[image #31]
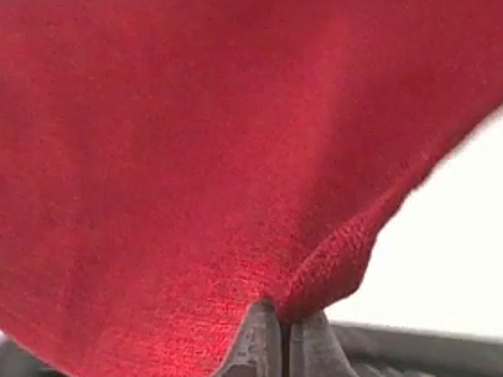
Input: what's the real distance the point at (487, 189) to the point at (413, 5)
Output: It's about 28.2 cm.
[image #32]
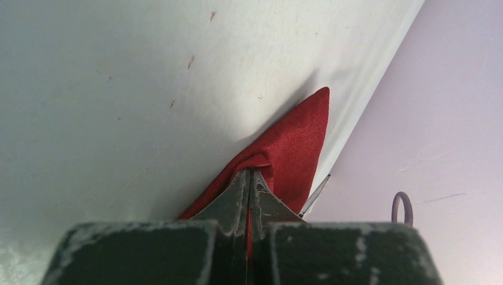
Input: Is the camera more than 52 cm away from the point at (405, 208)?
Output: Yep
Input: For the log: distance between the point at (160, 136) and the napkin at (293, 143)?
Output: My estimate is 11.6 cm.
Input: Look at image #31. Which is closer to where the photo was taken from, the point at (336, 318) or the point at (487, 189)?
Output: Should be the point at (487, 189).
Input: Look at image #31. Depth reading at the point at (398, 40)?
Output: Around 16.8 cm.
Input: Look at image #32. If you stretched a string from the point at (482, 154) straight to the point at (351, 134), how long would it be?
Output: roughly 29.5 cm
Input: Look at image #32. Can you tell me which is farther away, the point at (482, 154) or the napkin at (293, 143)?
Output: The point at (482, 154), I'd say.
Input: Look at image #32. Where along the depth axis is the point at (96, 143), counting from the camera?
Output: 6.5 cm.
